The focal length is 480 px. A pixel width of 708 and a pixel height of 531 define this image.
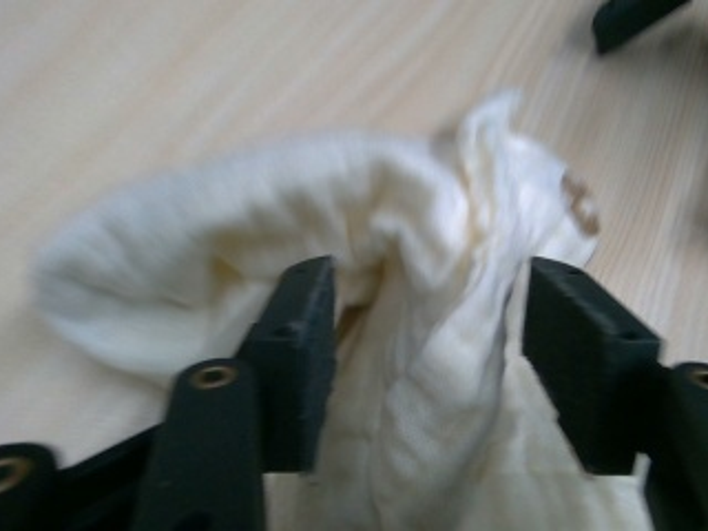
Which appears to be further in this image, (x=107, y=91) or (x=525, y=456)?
(x=107, y=91)

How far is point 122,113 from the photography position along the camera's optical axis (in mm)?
160

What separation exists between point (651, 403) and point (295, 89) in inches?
5.90

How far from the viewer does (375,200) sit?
10.6 cm

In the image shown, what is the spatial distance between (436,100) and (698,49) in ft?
0.462

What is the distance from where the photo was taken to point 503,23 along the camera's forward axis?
8.06 inches

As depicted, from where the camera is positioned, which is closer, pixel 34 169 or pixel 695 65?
pixel 34 169

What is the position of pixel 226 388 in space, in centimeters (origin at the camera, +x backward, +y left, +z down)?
(-6.5, 1.7, 1.6)

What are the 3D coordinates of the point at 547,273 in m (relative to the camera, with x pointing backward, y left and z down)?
(-0.089, -0.037, 0.001)

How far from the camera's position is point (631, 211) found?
0.542 feet

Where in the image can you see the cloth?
(251, 222)

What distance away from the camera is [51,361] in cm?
12.4

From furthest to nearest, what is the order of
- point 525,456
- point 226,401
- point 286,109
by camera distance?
1. point 286,109
2. point 525,456
3. point 226,401

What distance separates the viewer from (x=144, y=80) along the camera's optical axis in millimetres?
167

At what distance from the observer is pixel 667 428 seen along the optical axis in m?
0.062

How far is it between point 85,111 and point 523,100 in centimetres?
15.5

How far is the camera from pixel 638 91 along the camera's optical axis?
7.68 inches

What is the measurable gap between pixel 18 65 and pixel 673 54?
0.262 metres
